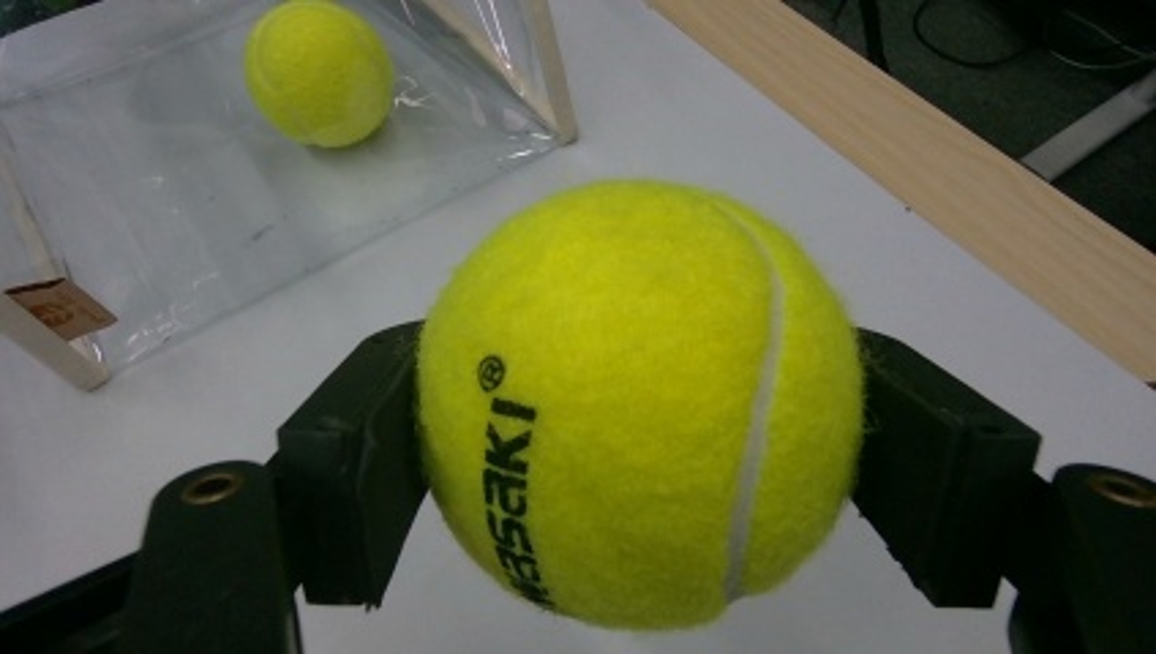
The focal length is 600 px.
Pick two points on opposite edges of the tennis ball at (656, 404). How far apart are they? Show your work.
Real span ≈ 5.7 cm
Opposite edges: (421, 404), (860, 404)
Span in pixels = 860 - 421 = 439 px
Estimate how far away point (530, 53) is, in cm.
28.3
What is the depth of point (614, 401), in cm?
6.5
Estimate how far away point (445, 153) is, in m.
0.308
